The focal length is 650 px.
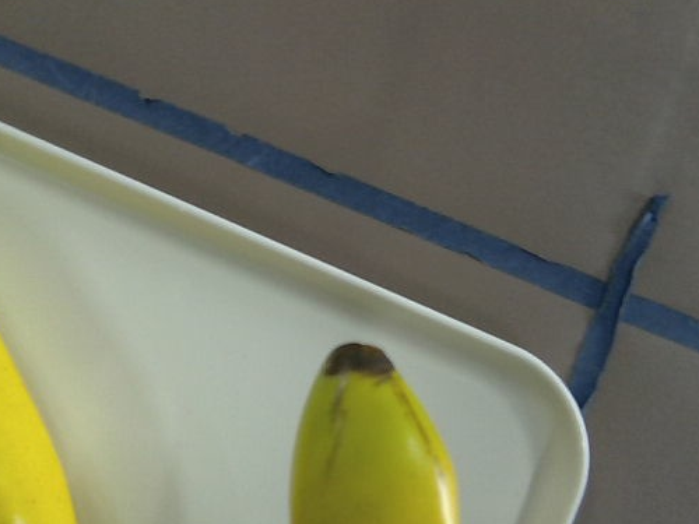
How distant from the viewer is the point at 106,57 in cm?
21.4

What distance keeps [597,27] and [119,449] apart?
0.687 feet

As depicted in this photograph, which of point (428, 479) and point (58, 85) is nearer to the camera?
point (428, 479)

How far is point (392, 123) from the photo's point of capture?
21.7 cm

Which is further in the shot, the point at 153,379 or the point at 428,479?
the point at 153,379

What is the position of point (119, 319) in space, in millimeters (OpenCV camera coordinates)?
(-73, 18, 204)

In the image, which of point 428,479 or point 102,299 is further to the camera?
point 102,299

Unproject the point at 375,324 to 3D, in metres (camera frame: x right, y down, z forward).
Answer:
(0.008, 0.020, 0.207)

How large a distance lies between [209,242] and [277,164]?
0.034 m

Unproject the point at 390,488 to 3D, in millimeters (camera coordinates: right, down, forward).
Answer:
(7, 40, 114)

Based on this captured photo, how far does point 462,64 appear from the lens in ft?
0.723

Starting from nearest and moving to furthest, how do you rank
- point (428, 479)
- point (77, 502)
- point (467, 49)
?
point (428, 479) → point (77, 502) → point (467, 49)

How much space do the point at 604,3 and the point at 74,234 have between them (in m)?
0.192

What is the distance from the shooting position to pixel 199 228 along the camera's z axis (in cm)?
20.5

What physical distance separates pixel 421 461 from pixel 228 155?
0.130 metres

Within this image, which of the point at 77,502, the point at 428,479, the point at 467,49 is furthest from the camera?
the point at 467,49

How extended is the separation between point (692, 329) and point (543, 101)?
0.089m

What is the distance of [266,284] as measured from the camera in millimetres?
207

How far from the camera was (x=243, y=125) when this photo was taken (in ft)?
0.703

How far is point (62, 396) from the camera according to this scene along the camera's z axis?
0.662 feet

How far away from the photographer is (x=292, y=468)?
127 mm

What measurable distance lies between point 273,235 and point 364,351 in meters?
0.081

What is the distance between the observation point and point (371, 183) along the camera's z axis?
0.215 meters
